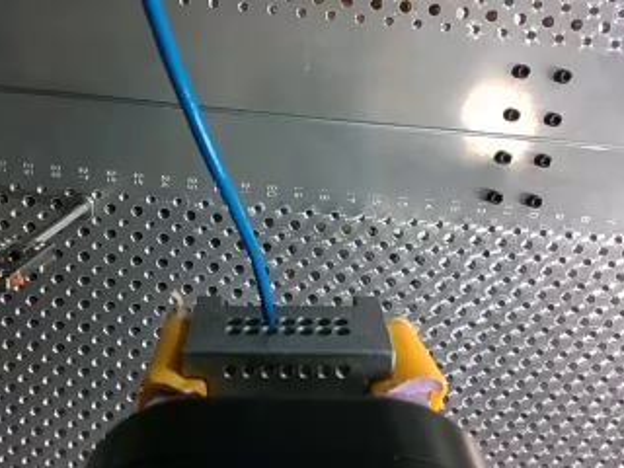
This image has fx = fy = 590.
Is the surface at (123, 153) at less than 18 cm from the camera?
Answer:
no
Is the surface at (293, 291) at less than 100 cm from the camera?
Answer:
yes
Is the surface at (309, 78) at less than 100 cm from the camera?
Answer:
yes
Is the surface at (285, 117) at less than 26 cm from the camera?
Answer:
no
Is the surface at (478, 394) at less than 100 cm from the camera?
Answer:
yes
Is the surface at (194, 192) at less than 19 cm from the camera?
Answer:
no
